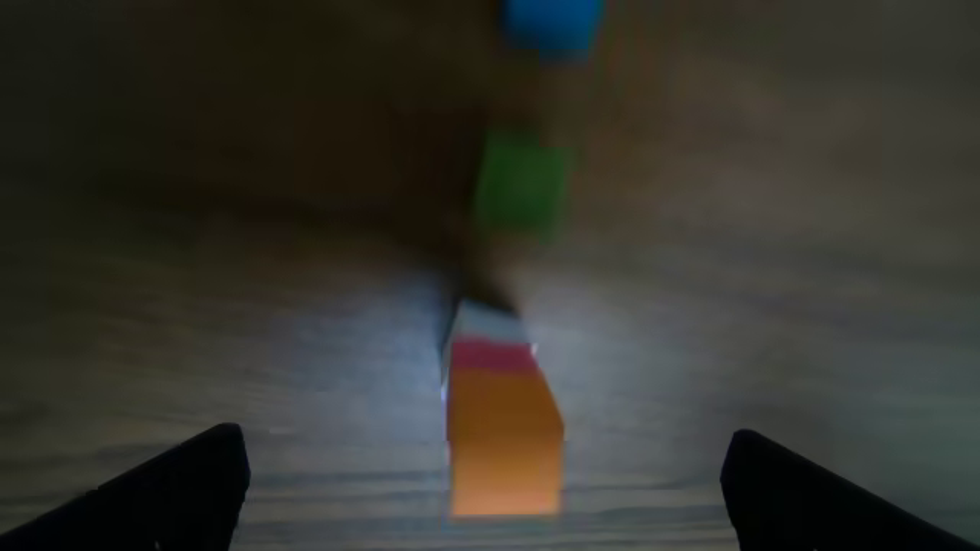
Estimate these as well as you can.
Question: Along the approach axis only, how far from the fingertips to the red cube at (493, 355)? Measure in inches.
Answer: Something like 2.0 inches.

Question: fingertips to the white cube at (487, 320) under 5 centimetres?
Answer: No.

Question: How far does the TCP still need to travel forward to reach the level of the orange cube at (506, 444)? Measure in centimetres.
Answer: That'd be 1.0 centimetres.

